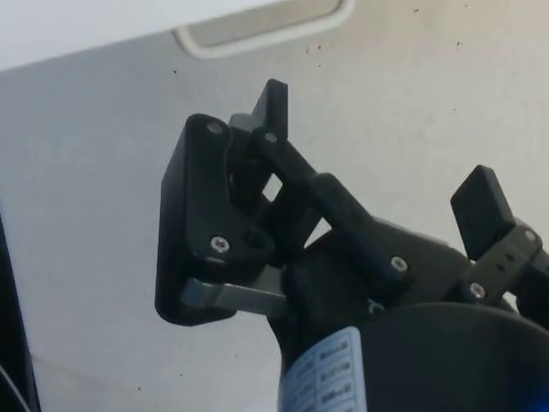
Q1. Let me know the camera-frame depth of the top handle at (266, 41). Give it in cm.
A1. Approx. 24.1 cm.

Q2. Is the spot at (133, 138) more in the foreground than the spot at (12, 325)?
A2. Yes.

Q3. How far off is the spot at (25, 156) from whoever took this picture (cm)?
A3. Approx. 59.8 cm.

